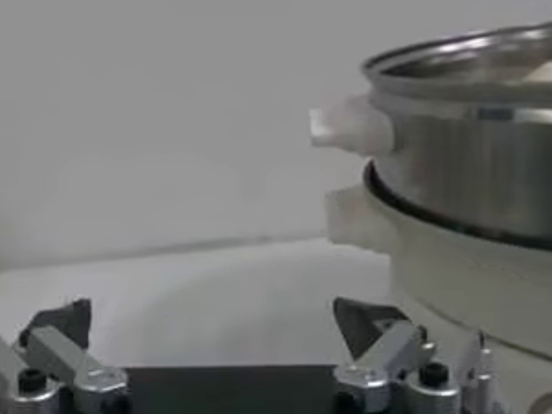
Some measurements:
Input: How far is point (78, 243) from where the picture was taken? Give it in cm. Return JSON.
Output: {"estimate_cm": 70.3}
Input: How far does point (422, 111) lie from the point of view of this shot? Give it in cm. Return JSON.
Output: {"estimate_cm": 31.2}
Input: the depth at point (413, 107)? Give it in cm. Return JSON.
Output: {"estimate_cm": 31.7}
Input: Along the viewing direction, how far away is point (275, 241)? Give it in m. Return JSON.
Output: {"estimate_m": 0.707}
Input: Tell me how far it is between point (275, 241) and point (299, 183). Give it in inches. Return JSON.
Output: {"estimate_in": 2.9}
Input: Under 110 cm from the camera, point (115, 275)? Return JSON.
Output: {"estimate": true}
